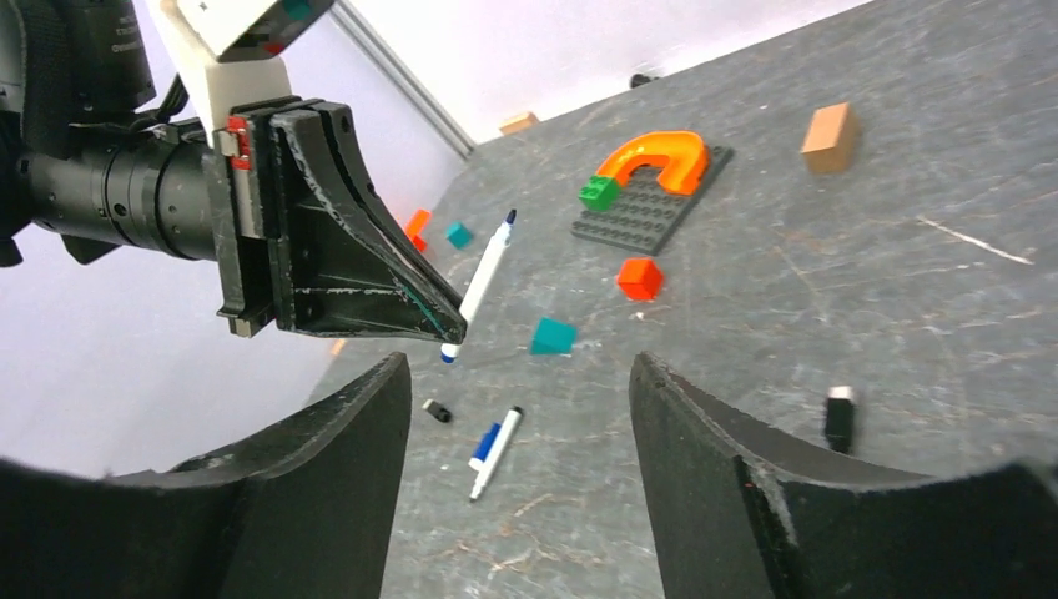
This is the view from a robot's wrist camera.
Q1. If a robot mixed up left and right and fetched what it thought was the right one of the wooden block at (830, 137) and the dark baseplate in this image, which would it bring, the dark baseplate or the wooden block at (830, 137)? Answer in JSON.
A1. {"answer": "the dark baseplate"}

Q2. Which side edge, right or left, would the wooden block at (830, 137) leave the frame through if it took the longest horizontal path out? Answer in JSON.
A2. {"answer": "left"}

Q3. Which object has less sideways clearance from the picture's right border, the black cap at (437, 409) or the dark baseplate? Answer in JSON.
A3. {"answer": "the dark baseplate"}

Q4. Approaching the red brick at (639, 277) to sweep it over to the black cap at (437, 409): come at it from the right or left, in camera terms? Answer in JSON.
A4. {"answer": "right"}

